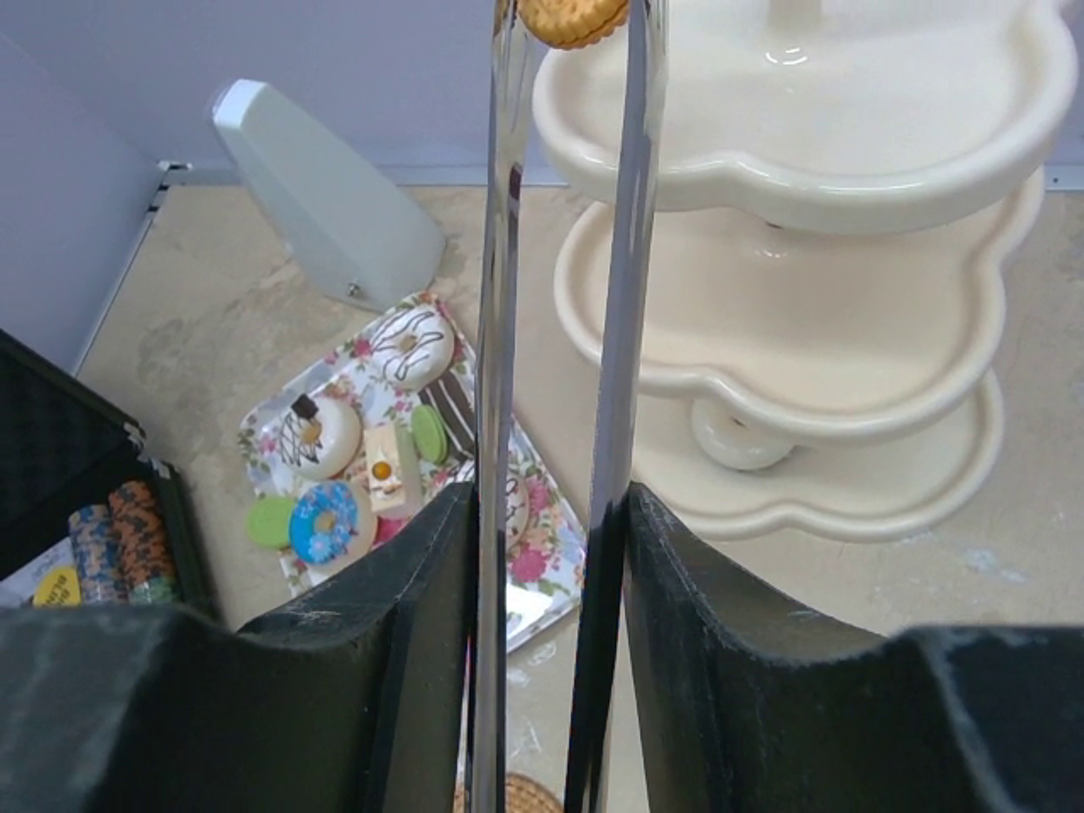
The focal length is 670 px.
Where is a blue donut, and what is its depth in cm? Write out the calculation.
Position in the image: (317, 546)
Opposite edges: (307, 563), (339, 481)
Span in pixels = sqrt((339 - 307)^2 + (563 - 481)^2) = 88 px
Actual span: about 6.3 cm
Distance = focal length * actual span / span in pixels = 670 * 6.3 / 88 = 48.0 cm
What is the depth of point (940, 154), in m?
0.201
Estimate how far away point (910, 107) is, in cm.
21.2
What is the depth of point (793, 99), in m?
0.228
